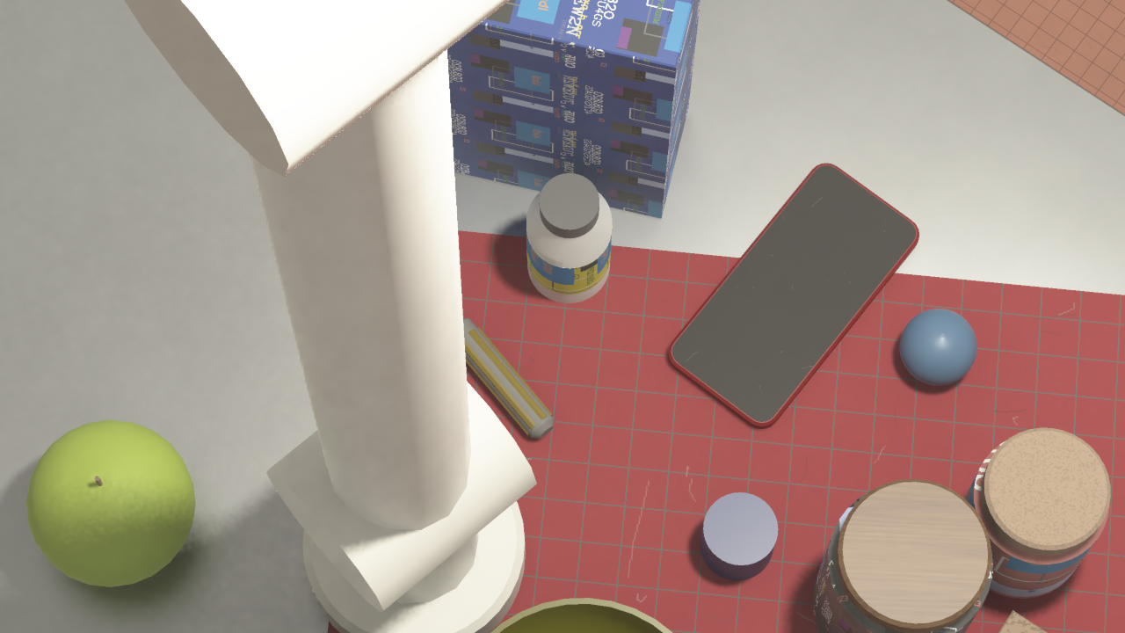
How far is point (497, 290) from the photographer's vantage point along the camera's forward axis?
62.49 inches

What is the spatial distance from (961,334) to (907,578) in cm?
17.1

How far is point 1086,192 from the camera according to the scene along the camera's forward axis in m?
1.606

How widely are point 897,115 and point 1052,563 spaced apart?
0.932 ft

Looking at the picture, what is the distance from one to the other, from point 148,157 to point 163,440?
7.14 inches

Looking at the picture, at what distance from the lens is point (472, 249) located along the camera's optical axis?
1594 millimetres

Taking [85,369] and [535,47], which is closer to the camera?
[535,47]

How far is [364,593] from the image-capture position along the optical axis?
4.585 ft

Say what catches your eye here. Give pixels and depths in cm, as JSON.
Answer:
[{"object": "jar", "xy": [904, 563], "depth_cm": 142.3}, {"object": "phone", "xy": [793, 295], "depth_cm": 157.8}]

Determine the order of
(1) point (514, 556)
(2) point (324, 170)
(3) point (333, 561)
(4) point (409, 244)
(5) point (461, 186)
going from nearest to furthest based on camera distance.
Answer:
(2) point (324, 170) < (4) point (409, 244) < (3) point (333, 561) < (1) point (514, 556) < (5) point (461, 186)

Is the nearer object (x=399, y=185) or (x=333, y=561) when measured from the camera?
(x=399, y=185)

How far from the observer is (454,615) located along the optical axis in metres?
1.498

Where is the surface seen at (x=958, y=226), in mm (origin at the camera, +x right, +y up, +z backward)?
(210, 48, -1600)

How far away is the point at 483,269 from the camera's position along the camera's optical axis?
1591mm

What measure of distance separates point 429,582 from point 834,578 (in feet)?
0.642

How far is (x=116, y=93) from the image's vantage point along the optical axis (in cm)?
162.2

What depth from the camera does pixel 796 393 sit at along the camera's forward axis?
1.563m

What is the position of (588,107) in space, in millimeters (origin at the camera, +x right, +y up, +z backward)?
(13, 102, -1475)
